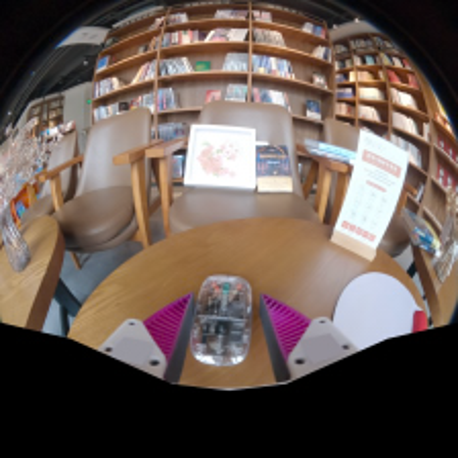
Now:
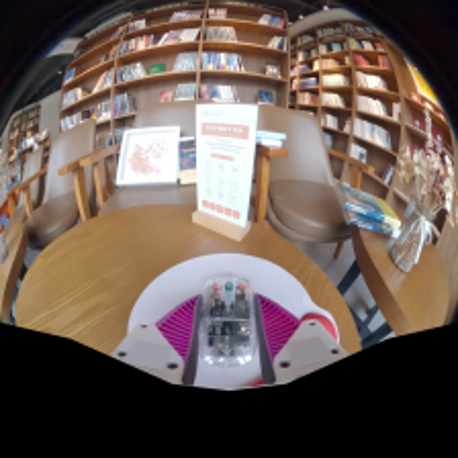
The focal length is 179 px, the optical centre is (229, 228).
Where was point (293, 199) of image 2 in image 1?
hidden
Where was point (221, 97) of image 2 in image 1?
[273, 102]
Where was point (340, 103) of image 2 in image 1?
[376, 117]
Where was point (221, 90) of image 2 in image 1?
[273, 96]
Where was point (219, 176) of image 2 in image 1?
[369, 202]
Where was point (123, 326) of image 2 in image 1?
hidden
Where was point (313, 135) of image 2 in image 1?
hidden
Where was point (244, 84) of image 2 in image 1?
[291, 91]
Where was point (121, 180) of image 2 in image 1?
[189, 180]
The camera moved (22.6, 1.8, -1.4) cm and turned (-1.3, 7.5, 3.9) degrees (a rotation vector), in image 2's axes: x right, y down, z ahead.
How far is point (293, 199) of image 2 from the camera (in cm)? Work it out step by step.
In image 1: hidden, so can't triangulate
Depth by eye ≈ 69.9 cm
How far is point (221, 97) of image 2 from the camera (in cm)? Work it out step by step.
In image 1: (273, 102)
Lens distortion: too large to triangulate
Depth by eye ≈ 136.0 cm
